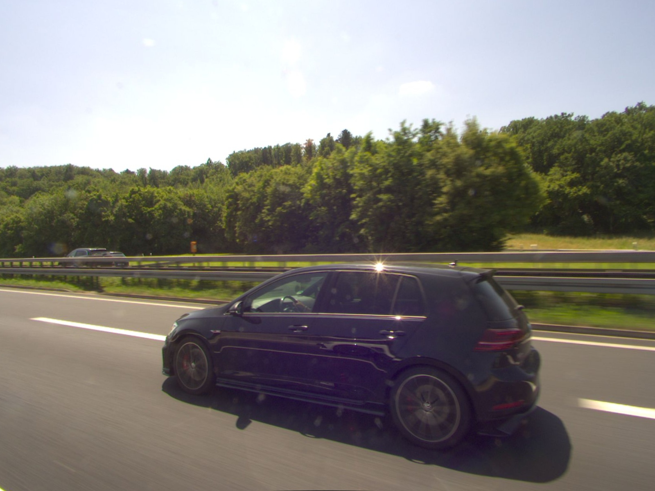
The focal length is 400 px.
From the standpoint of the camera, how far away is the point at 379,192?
121ft

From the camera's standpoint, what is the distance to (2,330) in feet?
27.4

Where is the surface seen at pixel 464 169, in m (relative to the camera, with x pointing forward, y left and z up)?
(31.34, -10.58, 5.66)

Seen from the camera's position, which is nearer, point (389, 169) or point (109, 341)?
point (109, 341)

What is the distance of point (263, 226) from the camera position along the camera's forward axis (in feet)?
172

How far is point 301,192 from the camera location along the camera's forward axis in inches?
1885

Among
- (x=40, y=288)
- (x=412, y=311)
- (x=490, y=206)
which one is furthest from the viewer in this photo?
(x=490, y=206)

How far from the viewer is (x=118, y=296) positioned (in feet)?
54.9

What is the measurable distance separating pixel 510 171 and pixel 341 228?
55.6 feet

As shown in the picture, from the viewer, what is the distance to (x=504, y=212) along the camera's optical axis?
29.7 m

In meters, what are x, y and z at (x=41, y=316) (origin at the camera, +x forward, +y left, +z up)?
(10.37, 7.47, -1.77)

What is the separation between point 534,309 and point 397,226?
110 feet

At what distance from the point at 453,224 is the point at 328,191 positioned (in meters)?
18.3

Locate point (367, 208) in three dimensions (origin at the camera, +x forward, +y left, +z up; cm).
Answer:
(3706, -364, 326)

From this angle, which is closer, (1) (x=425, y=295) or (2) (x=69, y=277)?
(1) (x=425, y=295)

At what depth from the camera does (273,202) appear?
49.7 metres

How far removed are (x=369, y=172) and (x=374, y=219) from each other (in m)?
4.63

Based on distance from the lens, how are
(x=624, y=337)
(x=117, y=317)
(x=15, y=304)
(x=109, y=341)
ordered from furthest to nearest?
(x=15, y=304) → (x=117, y=317) → (x=624, y=337) → (x=109, y=341)

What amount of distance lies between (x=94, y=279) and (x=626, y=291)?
841 inches

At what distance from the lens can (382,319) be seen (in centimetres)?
400

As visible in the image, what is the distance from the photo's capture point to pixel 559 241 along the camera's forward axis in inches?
2982

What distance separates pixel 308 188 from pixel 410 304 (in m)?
42.1
